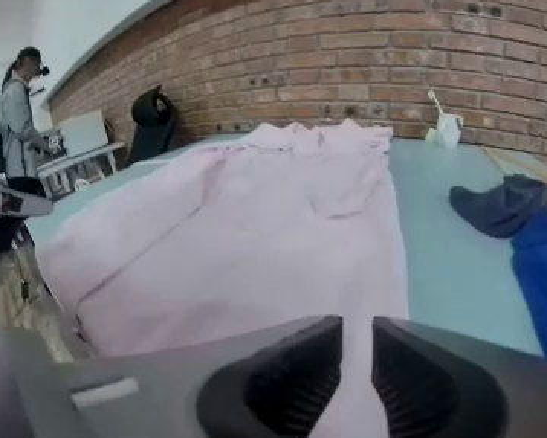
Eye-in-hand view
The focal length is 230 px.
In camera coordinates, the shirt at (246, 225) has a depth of 29.3 centimeters.
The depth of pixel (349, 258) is 20.6 centimeters.
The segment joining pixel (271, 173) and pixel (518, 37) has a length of 82.3 centimeters.
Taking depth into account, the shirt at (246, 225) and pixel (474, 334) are 25.8 centimeters apart.
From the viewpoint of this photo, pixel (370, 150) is 45.8 centimeters away.
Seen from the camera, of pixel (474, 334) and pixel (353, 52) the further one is pixel (353, 52).
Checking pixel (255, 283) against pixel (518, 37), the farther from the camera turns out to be pixel (518, 37).
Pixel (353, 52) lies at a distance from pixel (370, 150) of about 42.5 centimeters.
